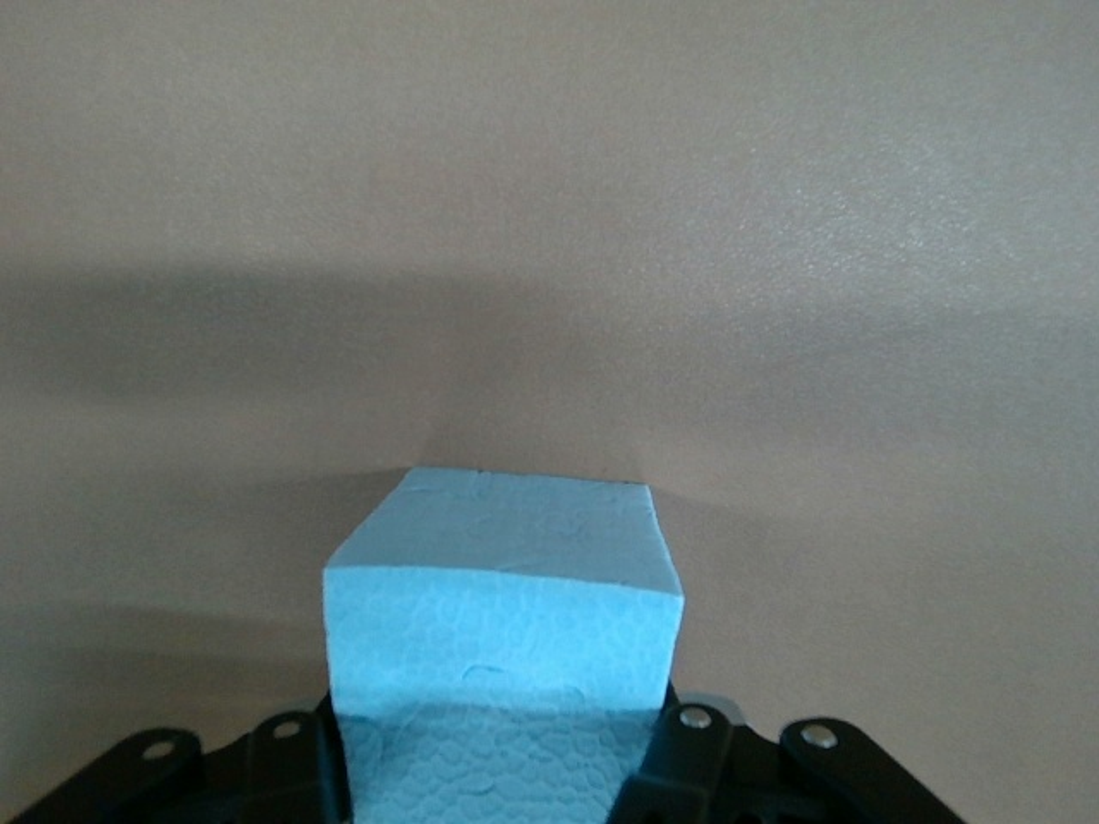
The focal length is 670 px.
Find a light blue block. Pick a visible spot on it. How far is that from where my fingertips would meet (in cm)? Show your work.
Where the fingertips would meet: at (510, 656), depth ≈ 16.4 cm
Light blue block: at (505, 608), depth ≈ 10.7 cm
Forward = object depth - fingertip depth = 10.7 - 16.4 = -5.7 cm
Right of the fingertips ≈ 0.3 cm
Down from the fingertips ≈ -2.8 cm
Distance = √(forward² + right² + down²) = √((-5.7)² + 0.3² + (-2.8)²) = 6.4 cm
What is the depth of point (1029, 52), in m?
0.145
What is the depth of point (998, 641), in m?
0.174
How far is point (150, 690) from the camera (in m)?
0.180
